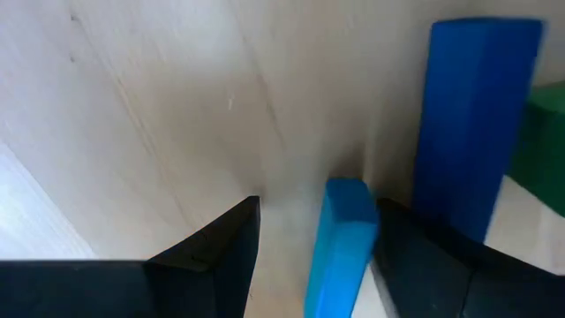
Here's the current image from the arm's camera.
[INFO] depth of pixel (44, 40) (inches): 3.3
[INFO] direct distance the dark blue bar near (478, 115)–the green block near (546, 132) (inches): 1.0
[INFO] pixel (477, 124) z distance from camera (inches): 3.0
